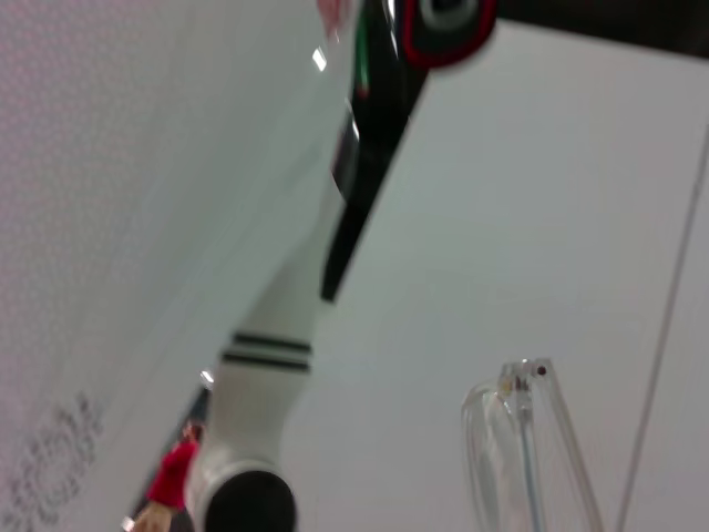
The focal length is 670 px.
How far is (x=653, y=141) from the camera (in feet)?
3.259

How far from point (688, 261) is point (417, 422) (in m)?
0.419

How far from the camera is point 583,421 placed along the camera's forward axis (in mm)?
796

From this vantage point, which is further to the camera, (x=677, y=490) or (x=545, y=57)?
(x=545, y=57)

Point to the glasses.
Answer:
(521,444)

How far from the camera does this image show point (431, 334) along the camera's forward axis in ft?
2.835

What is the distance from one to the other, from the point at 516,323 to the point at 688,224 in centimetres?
28.5

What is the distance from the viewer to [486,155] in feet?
3.283

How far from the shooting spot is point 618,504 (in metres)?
0.752

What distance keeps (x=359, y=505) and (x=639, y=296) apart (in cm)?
44.2

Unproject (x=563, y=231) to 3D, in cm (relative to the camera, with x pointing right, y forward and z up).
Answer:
(27.6, 92.5, 5.0)

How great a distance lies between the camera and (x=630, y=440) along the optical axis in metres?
0.782

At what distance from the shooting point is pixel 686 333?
83.7 cm

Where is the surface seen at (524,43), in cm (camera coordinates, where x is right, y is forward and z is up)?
(26.6, 110.6, 36.7)

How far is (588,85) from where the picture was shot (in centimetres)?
105.5

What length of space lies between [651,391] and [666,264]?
0.182 metres

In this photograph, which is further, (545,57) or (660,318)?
(545,57)
